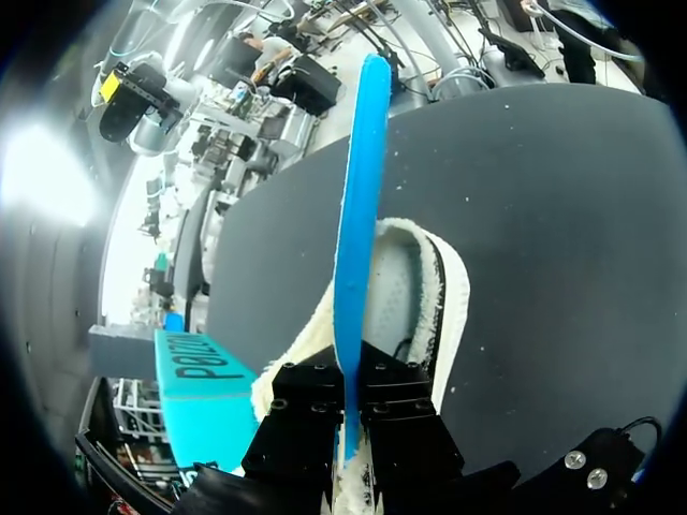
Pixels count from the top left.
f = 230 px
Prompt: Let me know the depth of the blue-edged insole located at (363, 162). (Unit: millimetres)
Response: 69 millimetres

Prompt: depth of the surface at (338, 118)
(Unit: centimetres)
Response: 163.8 centimetres

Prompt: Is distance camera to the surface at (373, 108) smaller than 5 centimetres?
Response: No

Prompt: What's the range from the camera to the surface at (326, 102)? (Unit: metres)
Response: 1.711 metres

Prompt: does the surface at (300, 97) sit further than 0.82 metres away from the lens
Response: Yes

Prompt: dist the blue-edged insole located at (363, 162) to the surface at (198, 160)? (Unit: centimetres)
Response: 384.6 centimetres

